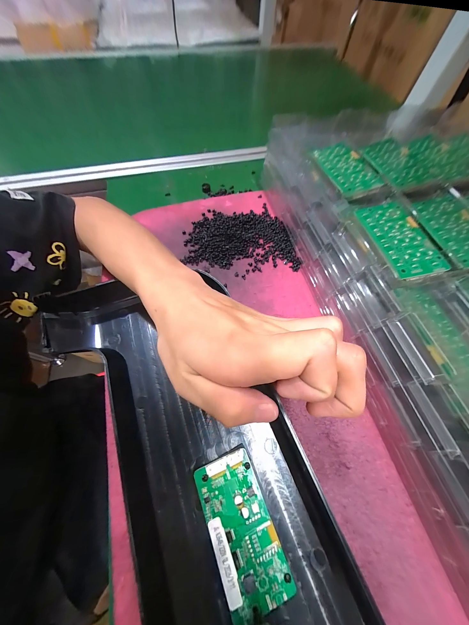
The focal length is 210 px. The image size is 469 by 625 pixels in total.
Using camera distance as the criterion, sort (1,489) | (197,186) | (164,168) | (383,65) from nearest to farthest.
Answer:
1. (1,489)
2. (197,186)
3. (164,168)
4. (383,65)

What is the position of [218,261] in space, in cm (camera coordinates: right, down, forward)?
(-2.2, -7.0, 28.9)

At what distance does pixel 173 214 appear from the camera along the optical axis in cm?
32.8

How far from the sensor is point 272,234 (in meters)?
0.311

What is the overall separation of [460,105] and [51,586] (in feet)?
2.929

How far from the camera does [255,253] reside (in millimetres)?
299

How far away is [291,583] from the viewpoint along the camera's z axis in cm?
15.1

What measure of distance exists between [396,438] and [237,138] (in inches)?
32.67

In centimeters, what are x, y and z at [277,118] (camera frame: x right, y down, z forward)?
(6.1, -27.4, 29.7)

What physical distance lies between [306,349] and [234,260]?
0.224m

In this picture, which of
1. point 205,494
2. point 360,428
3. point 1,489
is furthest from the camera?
point 1,489

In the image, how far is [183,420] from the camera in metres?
0.203

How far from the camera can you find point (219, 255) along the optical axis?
29.0 cm

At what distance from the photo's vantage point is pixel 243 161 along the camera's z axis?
0.412 m

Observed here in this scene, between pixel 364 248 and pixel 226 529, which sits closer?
pixel 226 529

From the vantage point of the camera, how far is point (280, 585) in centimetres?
15.1

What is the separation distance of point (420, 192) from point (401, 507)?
1.089 feet

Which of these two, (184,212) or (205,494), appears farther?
(184,212)

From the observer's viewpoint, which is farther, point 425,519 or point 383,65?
point 383,65

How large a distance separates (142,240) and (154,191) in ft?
0.778

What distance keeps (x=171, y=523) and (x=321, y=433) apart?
0.491ft

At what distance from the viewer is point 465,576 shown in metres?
0.156

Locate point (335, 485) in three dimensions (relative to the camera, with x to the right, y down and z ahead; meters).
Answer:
(0.089, 0.153, 0.186)
